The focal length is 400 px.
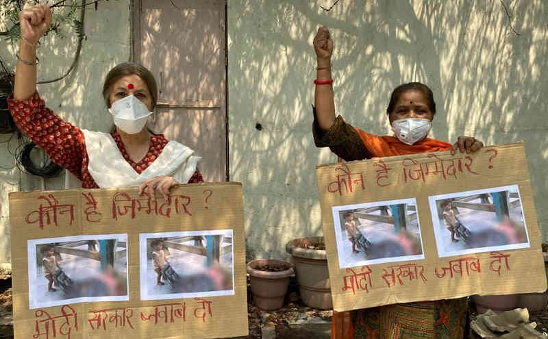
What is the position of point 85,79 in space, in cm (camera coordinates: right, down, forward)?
(-179, -85, 380)

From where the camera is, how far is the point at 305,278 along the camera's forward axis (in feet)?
11.7

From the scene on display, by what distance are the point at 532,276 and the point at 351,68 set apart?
284 cm

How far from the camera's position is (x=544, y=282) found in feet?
5.02

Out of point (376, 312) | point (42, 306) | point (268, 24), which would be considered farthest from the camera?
point (268, 24)

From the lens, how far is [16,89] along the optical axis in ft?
4.62

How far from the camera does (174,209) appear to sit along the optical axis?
4.85ft

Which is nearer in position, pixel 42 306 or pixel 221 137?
pixel 42 306

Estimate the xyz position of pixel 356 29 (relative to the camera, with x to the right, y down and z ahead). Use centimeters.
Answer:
(81, -139, 395)

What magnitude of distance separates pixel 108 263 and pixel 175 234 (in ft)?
0.82

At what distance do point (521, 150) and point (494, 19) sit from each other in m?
3.12

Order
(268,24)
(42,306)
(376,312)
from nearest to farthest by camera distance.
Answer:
(42,306) < (376,312) < (268,24)

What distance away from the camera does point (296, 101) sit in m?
3.96

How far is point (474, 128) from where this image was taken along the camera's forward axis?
162 inches

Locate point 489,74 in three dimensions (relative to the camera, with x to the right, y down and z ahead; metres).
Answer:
(2.19, -0.97, 4.07)

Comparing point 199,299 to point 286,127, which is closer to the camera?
point 199,299

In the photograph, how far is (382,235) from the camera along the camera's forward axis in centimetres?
154

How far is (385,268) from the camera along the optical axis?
1.54 meters

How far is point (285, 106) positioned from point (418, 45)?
1.48m

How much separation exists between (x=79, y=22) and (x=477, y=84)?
3.83m

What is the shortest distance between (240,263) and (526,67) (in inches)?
158

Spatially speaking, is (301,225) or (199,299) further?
(301,225)

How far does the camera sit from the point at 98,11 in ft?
12.4
